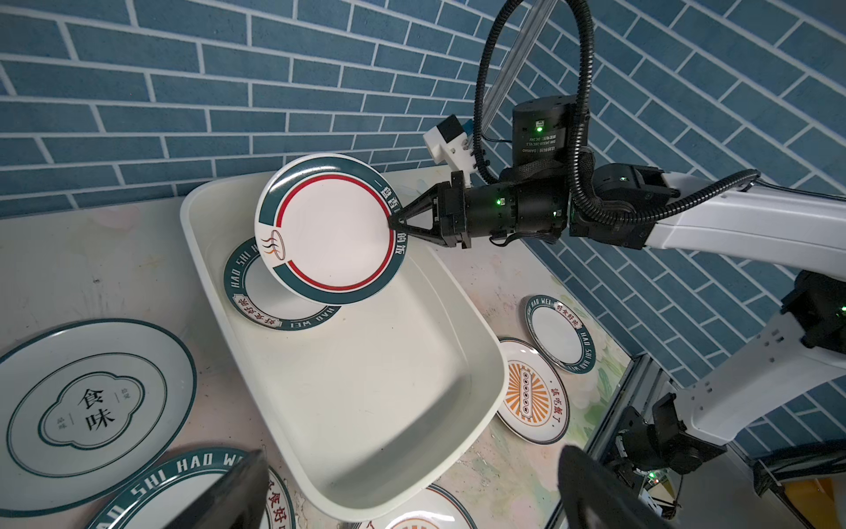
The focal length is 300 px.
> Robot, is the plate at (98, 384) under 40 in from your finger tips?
yes
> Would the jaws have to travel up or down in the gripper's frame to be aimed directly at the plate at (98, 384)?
down
